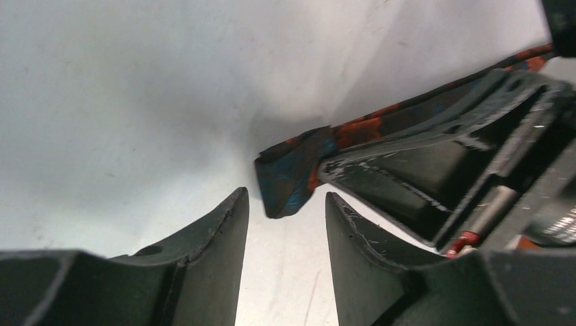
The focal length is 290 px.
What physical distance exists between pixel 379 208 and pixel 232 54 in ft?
0.397

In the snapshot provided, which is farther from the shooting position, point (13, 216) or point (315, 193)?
point (315, 193)

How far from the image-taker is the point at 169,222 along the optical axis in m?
0.154

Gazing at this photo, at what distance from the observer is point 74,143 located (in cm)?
12.3

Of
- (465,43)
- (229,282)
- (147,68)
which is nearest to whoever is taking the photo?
(229,282)

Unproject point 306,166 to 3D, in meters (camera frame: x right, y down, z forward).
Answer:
(0.010, 0.002, 0.172)

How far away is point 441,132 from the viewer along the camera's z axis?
154mm

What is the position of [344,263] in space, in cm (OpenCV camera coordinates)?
(1.9, 3.5, 10.1)

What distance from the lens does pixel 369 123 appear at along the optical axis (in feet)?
0.685

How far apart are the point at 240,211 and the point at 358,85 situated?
134 millimetres

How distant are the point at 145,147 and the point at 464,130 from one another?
15.6 cm

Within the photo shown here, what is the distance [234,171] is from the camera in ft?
0.553

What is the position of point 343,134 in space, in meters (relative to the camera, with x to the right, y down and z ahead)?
(0.036, -0.020, 0.200)

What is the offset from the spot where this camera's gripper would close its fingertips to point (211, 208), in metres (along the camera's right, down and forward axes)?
(-0.042, 0.008, 0.017)

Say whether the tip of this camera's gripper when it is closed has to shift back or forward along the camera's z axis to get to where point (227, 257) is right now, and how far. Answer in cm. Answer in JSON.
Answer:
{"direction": "back", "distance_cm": 5.1}

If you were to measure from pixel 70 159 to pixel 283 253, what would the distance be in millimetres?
137

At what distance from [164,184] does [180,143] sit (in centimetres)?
2.2

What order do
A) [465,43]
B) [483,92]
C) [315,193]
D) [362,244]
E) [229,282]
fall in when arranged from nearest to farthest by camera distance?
[362,244]
[229,282]
[483,92]
[315,193]
[465,43]

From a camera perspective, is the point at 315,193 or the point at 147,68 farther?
the point at 315,193

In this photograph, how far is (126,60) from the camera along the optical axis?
0.417 feet

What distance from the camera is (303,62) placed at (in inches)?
6.99

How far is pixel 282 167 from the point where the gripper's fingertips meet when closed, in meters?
0.025

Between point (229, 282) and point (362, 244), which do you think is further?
point (229, 282)

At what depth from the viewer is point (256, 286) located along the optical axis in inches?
7.80

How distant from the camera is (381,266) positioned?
6.0cm

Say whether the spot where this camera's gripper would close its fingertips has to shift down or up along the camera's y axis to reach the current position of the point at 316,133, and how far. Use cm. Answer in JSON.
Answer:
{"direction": "up", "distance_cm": 3.7}

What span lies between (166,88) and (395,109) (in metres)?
0.169
